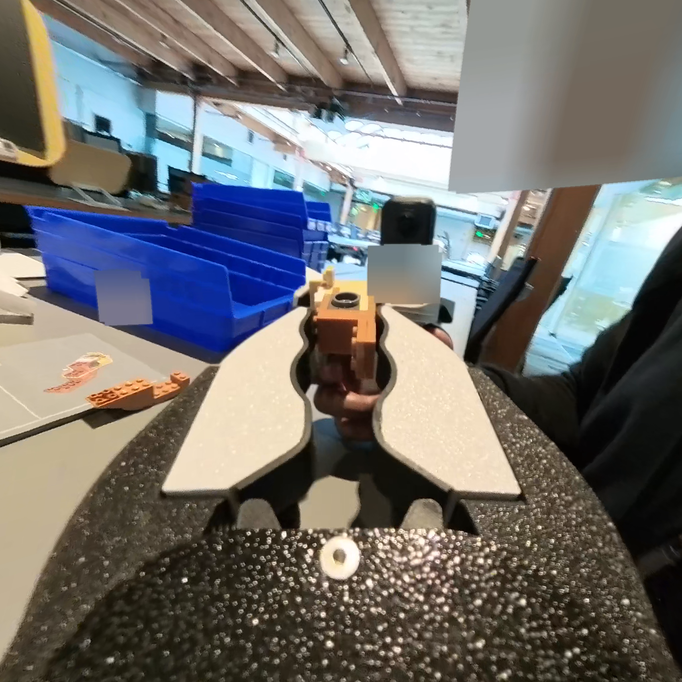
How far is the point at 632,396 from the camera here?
23.1 cm

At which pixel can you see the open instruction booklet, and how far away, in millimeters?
[21, 386], 243 millimeters

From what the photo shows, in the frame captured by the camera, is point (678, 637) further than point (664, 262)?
No

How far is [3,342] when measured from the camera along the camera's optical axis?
11.70 inches

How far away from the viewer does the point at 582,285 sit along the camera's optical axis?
4599 millimetres

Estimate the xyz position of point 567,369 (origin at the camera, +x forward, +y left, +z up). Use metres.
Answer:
(0.387, -0.273, -0.034)

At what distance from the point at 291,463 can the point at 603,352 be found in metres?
0.384

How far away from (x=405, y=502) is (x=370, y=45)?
5.587m

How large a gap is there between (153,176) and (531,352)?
439.6 cm

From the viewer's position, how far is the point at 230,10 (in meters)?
4.522

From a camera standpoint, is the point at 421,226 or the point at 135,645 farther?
the point at 421,226

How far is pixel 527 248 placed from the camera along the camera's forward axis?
1.494 metres

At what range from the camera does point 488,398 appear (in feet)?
0.272

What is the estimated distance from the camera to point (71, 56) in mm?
4979

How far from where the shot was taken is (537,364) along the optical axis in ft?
11.972

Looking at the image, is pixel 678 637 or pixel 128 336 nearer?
pixel 678 637

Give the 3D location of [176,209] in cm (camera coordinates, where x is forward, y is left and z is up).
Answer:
(238.2, 120.4, 97.0)

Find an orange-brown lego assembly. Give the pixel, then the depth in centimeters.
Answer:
[334,329], 12.5 centimeters

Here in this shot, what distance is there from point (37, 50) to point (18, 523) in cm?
67.3
